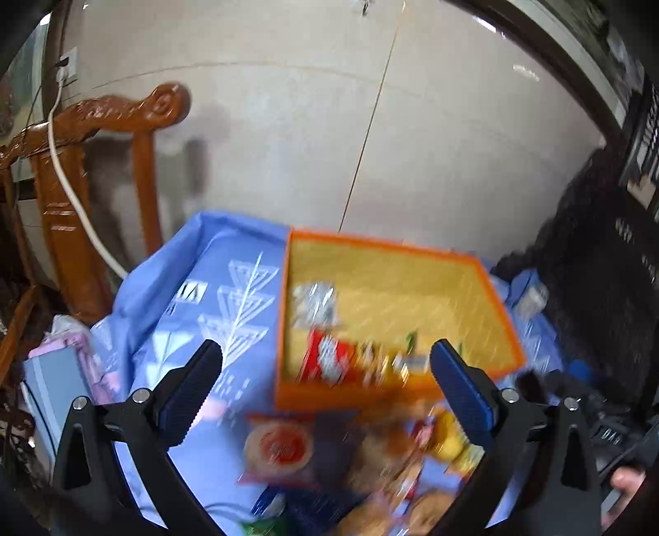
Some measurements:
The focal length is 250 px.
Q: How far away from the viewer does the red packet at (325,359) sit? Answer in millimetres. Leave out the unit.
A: 315
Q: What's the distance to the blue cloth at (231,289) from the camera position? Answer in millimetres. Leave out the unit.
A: 394
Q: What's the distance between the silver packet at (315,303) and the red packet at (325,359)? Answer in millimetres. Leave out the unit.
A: 80
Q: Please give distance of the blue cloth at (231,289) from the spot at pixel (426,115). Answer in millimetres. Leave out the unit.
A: 435
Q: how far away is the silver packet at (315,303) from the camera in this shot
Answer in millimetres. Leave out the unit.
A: 354
